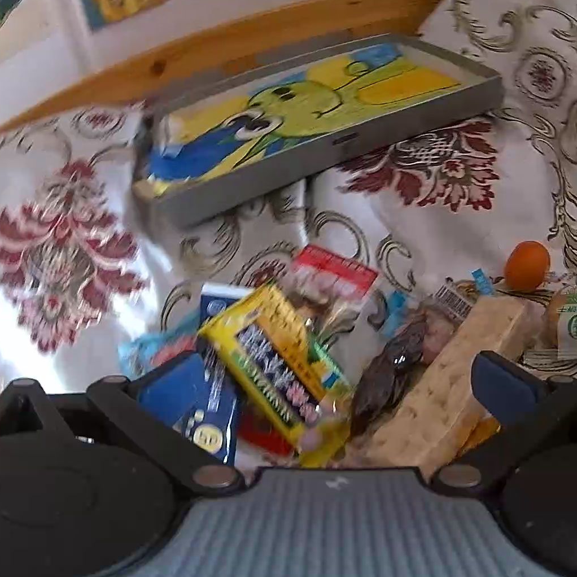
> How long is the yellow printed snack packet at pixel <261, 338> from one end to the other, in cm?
10.6
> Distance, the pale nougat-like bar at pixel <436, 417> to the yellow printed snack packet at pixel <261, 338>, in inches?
4.4
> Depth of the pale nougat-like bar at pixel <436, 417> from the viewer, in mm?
191
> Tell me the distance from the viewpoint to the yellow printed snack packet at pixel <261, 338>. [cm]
24.1
